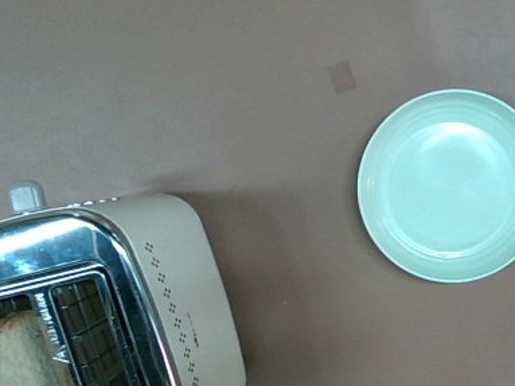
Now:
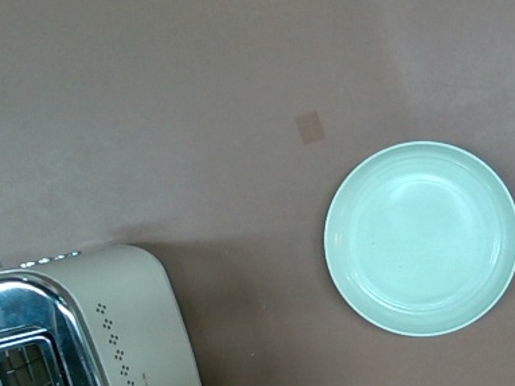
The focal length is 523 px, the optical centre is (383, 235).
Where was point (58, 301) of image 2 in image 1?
[111, 237]
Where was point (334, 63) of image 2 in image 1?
[366, 12]
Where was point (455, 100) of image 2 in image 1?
[485, 49]
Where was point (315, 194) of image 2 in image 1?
[347, 143]
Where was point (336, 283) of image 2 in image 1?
[369, 230]
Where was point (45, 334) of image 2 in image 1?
[99, 269]
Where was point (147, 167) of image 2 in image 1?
[180, 116]
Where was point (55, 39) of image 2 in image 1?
out of view
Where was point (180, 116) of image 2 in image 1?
[213, 65]
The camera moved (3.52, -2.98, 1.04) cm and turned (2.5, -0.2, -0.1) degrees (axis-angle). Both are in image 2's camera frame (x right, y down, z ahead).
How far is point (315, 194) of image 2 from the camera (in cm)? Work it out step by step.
In image 1: (347, 143)
Lens distortion: small
Corrected for the turn = (347, 143) rotated by (-2.5, 0.2, 0.1) degrees = (349, 166)
Parallax in x = 349 - 315 = 34 px
Pixels from centre = 349 - 383 = -34 px
Depth = (focal length * move right - pixels from centre * move ahead) / parallax = (523 * 3.52 - (-34) * 1.04) / 34 = (1840.96 - (-35.36)) / 34 = 1876.32 / 34 = 55.2 cm
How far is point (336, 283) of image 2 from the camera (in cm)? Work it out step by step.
In image 1: (369, 230)
Lens distortion: small
Corrected for the turn = (369, 230) rotated by (-2.5, 0.2, 0.1) degrees = (371, 253)
Parallax in x = 371 - 336 = 35 px
Pixels from centre = 371 - 383 = -12 px
Depth = (focal length * move right - pixels from centre * move ahead) / parallax = (523 * 3.52 - (-12) * 1.04) / 35 = (1840.96 - (-12.48)) / 35 = 1853.44 / 35 = 53.0 cm
